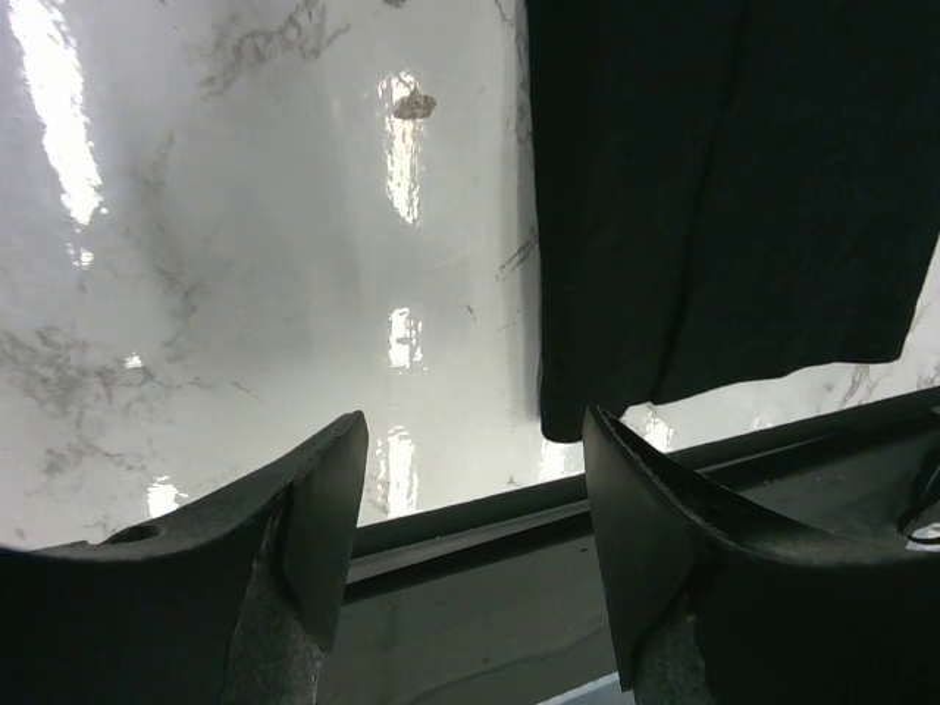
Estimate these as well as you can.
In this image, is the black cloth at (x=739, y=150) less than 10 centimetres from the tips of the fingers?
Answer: no
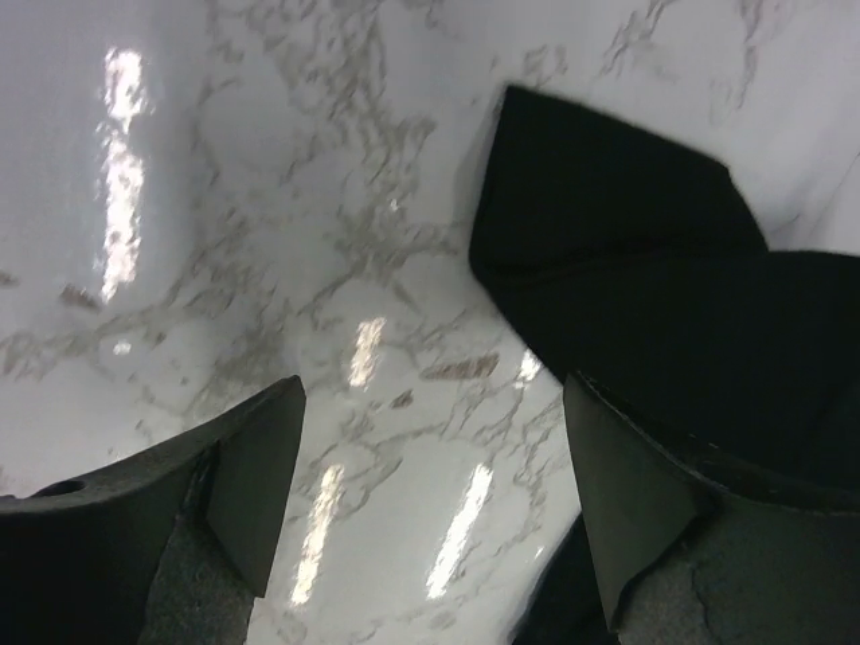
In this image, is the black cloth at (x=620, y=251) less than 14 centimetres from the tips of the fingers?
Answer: yes
